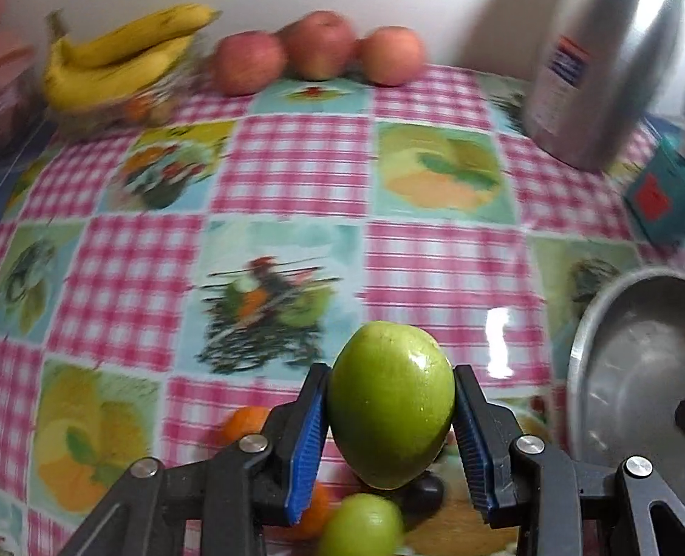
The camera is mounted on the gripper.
Input: Could you estimate how far the bowl seen at (611, 370) is from the camera? I need it in mm.
Output: Approx. 202 millimeters
Input: Depth to the dark fruit seen at (423, 494), please. I need it in mm.
Output: Approx. 158 millimeters
Input: Compute the depth of the steel jug seen at (617, 48) in camera coordinates. I need it in mm.
Output: Approx. 196 millimeters
Input: hey which is further back, the green fruit seen at (390, 403) or point (356, 321)
Output: Point (356, 321)
Input: How far away from the viewer does the teal box seen at (672, 197) sit? I need it in mm.
Output: Approx. 215 millimeters
Input: So is point (194, 227) further from the camera than 590 millimeters, would you say? Yes or no?
Output: No
Input: For the checked tablecloth seen at (296, 164) and point (215, 26), which is farther from the camera?
Output: Point (215, 26)
